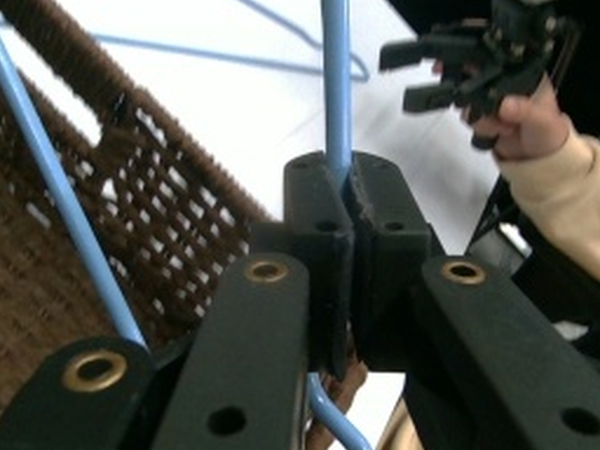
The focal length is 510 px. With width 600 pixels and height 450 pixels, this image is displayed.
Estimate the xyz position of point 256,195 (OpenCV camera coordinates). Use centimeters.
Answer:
(-3.2, -2.2, 38.3)

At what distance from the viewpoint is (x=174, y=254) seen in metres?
0.25

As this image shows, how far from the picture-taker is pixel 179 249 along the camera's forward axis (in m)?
0.24

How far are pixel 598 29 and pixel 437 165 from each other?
842 millimetres

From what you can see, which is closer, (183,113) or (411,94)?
(183,113)

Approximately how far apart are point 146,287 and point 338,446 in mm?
162

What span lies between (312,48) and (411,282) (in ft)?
1.54

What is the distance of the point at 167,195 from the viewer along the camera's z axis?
0.767ft

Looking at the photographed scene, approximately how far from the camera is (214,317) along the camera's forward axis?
2.68 inches

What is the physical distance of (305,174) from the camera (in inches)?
4.30

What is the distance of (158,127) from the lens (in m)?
0.22

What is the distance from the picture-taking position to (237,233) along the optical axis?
0.23m

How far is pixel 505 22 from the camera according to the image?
42.6cm

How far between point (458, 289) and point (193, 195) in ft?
0.56

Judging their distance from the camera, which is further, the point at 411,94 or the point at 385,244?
the point at 411,94

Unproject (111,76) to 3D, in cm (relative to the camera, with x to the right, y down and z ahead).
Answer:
(-7.8, -6.2, 21.3)

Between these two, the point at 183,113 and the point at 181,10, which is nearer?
the point at 183,113

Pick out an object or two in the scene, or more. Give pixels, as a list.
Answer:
- thin blue wire (336, 66)
